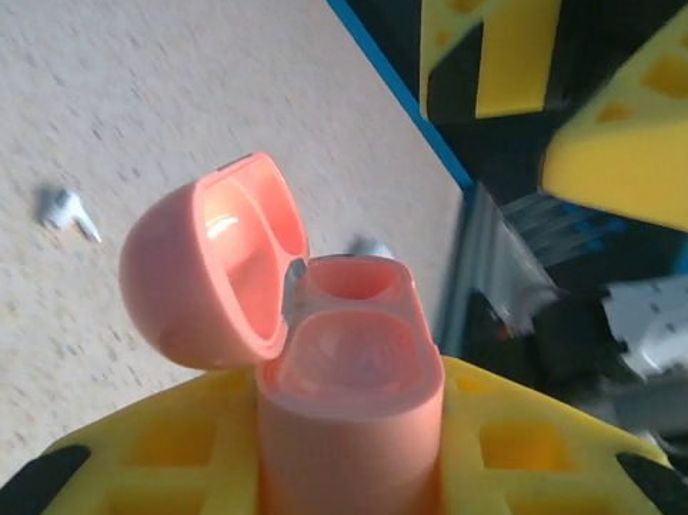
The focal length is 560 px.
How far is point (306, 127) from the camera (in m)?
0.504
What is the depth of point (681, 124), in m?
0.105
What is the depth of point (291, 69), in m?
0.526
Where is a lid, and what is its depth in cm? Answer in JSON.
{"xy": [207, 257], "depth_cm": 5.3}
